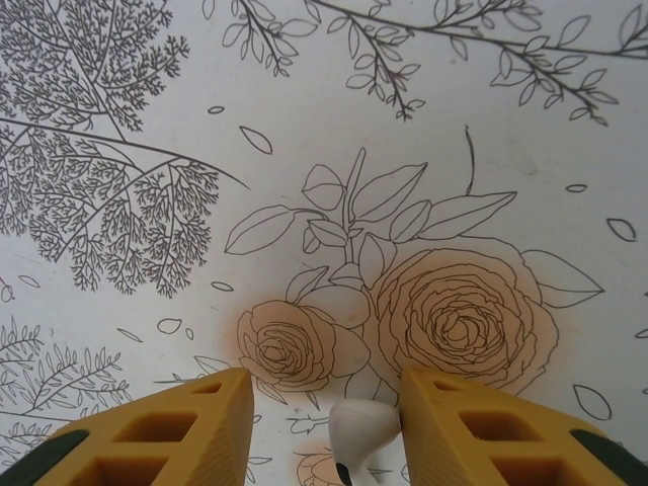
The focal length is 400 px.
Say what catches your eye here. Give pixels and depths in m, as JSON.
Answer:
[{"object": "small white bean-shaped loose earbud", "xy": [360, 426], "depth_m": 0.092}, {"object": "grey-and-orange floral mat", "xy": [455, 152], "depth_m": 0.076}]

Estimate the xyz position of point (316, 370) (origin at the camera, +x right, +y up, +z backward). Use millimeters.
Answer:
(-2, -32, -99)

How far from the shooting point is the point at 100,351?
120mm

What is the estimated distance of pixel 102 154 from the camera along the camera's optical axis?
3.89 inches

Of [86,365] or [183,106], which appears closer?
[183,106]

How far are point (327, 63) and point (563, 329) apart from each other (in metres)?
0.071

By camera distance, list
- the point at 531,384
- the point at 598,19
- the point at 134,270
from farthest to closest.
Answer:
the point at 134,270
the point at 531,384
the point at 598,19

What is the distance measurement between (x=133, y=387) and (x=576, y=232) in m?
0.124

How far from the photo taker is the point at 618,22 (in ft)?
0.208

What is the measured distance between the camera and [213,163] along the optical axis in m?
0.091

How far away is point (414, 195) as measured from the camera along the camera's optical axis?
80mm

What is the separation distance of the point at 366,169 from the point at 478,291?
0.112 feet

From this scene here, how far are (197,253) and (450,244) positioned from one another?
0.060 m

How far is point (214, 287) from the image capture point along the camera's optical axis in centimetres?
10.1

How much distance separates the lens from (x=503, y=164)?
0.242 feet

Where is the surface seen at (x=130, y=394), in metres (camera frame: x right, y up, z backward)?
(-0.060, -0.047, -0.122)

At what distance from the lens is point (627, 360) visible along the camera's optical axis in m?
0.078

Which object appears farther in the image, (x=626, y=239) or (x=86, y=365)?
(x=86, y=365)
